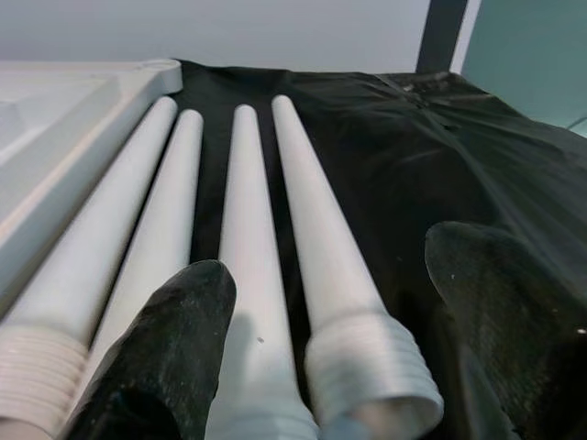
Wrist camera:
The range from the camera to pixel (344, 411) is 11 cm.
In this image, the depth of pixel (273, 399) is roughly 12 cm.
Pixel (535, 305) lies at roughly 6 cm from the camera.
Relative to the camera, pixel (505, 411) sits at a depth of 7 cm.
Of pixel (5, 293) and pixel (146, 161), the shallower in depth is pixel (5, 293).
The z-distance from the camera to pixel (15, 209) is 19 cm.
